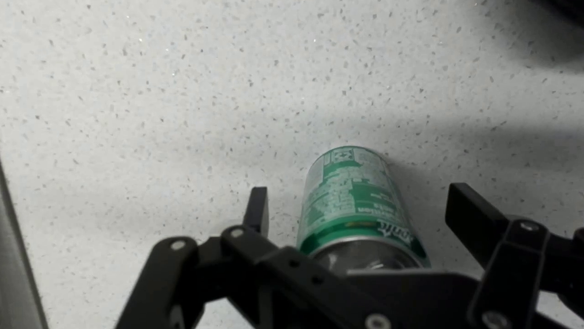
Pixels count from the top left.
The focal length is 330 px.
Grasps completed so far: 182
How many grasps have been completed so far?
182 grasps

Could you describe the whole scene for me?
A green and silver drink can is on a pale, speckled surface, seen from above. The black fingers of a gripper reach in from the bottom of the view, one on either side of the can. There is a grey strip along the left edge and a dark object in the top right corner.

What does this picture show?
It shows a black gripper positioned around a green drink can on a speckled, light-coloured surface.

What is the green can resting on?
A speckled, light-coloured surface

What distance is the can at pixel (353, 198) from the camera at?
5.7 inches

